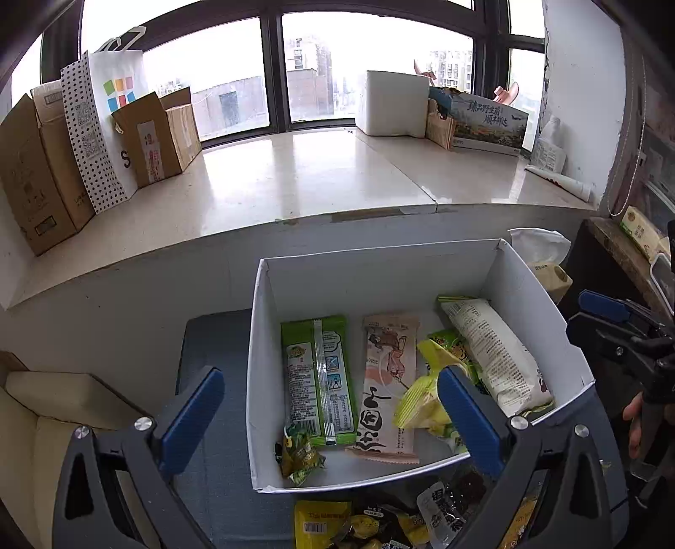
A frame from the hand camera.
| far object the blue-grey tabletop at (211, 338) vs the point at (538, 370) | blue-grey tabletop at (211, 338) |
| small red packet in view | NO. |
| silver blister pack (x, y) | Not in the image. |
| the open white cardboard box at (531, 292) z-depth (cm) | 23 |
